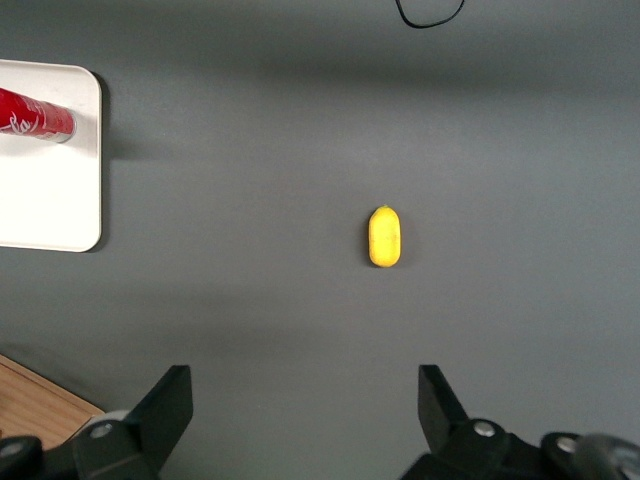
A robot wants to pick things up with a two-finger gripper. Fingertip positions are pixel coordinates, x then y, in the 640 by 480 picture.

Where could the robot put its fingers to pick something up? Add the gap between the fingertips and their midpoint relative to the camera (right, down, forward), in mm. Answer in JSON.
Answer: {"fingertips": [[360, 236], [403, 235]], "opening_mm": 63, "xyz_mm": [84, -6, 561]}

